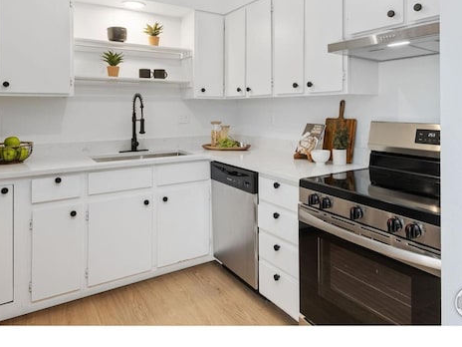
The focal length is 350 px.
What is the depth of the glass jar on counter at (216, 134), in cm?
335.0
